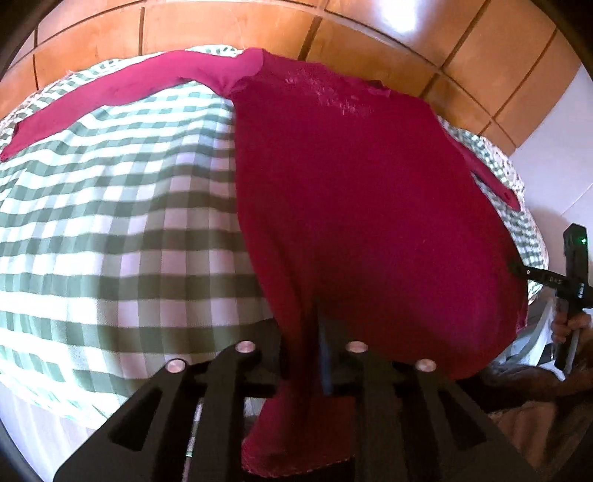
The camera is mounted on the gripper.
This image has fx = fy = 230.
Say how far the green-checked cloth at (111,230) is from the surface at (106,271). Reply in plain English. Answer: The surface at (106,271) lies at a distance from the green-checked cloth at (111,230) of about 3.0 cm.
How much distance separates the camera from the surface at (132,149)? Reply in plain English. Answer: The range from the camera to the surface at (132,149) is 15.2 cm.
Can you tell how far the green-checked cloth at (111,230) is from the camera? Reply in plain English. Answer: The green-checked cloth at (111,230) is at a depth of 11.5 cm.
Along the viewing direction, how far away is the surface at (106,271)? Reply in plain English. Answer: The surface at (106,271) is at a depth of 10.3 cm.
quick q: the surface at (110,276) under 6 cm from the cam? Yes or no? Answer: no
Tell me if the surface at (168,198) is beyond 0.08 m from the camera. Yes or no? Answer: yes
